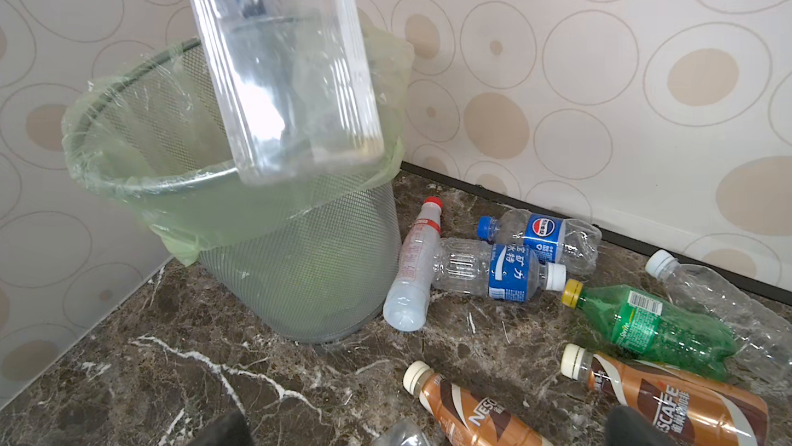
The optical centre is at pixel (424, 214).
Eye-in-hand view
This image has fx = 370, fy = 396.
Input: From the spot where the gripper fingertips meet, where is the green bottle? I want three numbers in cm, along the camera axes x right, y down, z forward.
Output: (24.0, 5.9, 27.3)
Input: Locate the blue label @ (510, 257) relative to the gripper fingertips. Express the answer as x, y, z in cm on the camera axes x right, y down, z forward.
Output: (9.9, -0.7, 34.2)
